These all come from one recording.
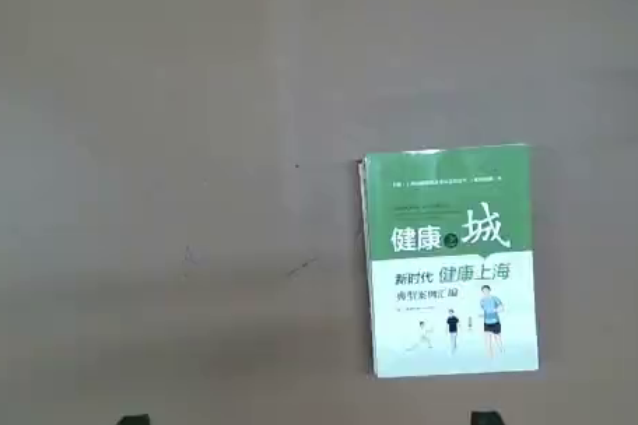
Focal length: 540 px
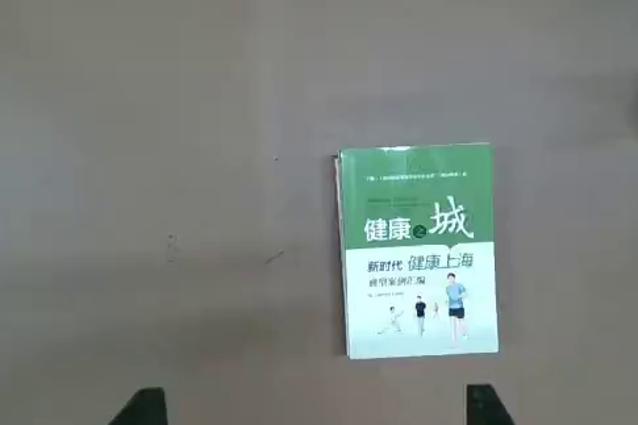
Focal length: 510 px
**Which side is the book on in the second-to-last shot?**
right

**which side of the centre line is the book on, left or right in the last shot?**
right

